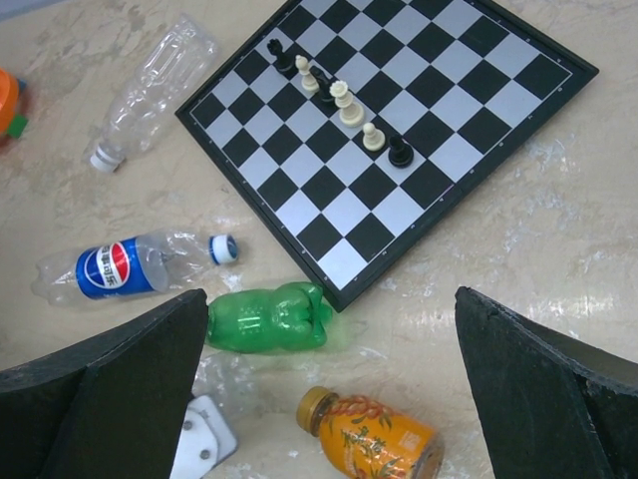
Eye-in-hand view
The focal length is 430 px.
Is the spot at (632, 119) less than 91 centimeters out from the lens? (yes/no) Yes
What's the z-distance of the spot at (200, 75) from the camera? 51.7 centimeters
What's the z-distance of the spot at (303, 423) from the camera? 36.6 centimeters
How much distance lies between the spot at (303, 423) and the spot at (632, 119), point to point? 39.0 centimeters
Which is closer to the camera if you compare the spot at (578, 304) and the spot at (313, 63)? The spot at (578, 304)
